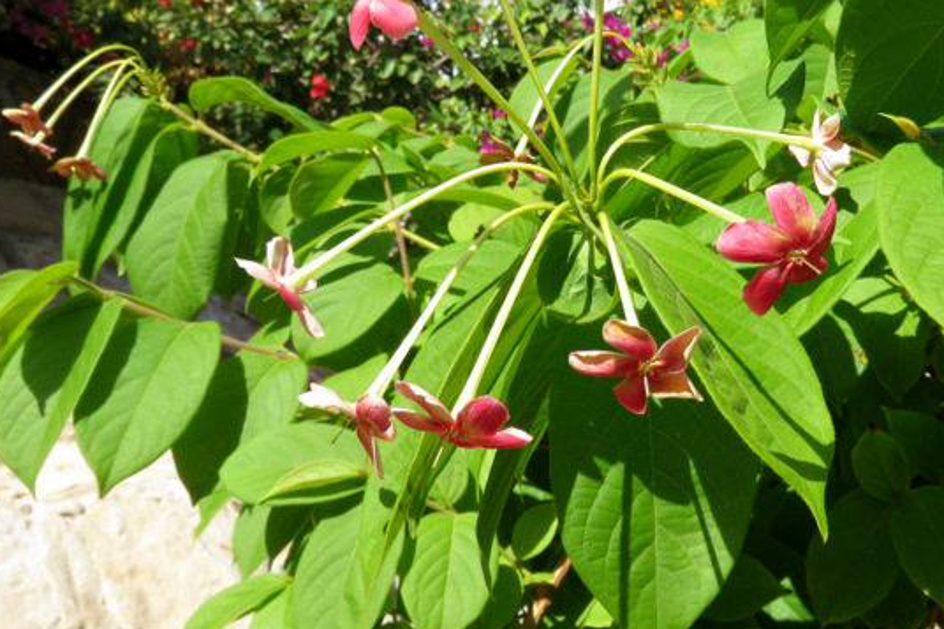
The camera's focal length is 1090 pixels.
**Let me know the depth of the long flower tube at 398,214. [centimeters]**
27.2 centimeters.

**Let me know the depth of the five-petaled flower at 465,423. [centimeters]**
23.8 centimeters.

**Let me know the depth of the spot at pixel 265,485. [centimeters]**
35.4 centimeters.

